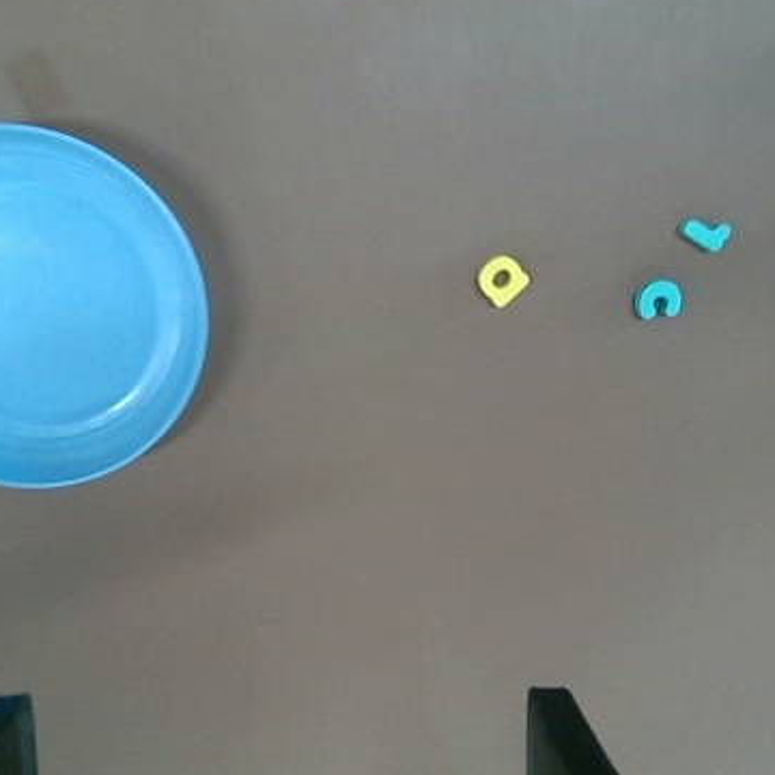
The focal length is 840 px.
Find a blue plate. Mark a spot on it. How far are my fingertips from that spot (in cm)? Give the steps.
Where the fingertips would meet: at (285, 710), depth ≈ 16.4 cm
Blue plate: at (18, 298), depth ≈ 45.9 cm
Ahead = object depth - fingertip depth = 45.9 - 16.4 = 29.5 cm
Right of the fingertips ≈ -16.6 cm
Down from the fingertips ≈ -11.5 cm
Distance = √(ahead² + right² + down²) = √(29.5² + (-16.6)² + (-11.5)²) = 35.7 cm
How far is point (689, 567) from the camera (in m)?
0.539
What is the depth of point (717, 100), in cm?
45.7
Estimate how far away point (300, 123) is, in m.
0.446
